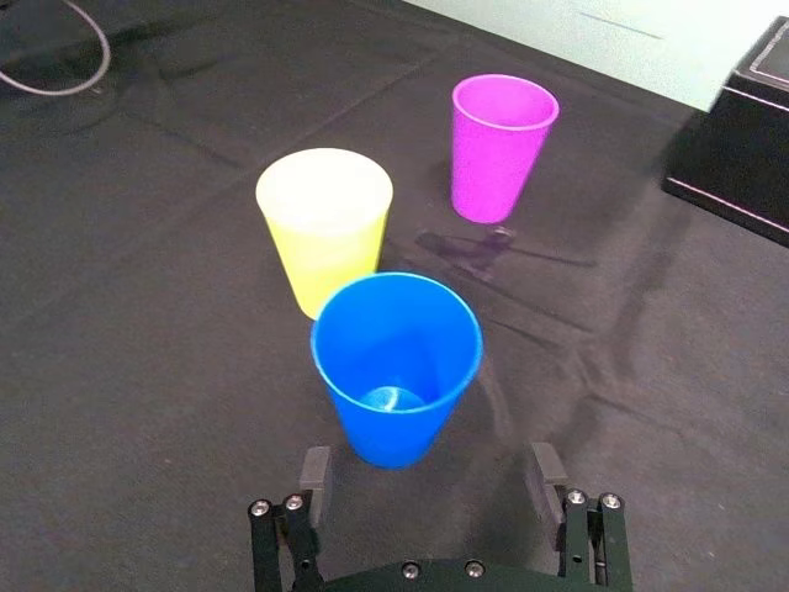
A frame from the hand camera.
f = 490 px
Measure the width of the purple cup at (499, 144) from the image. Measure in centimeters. 5.7 centimeters
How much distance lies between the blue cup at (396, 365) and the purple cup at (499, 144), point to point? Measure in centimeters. 14.5 centimeters
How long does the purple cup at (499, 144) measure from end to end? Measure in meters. 0.093 meters
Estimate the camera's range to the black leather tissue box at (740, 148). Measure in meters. 0.328 meters
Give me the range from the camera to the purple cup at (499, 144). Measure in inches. 11.2 inches
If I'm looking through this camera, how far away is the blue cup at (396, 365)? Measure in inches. 9.6 inches
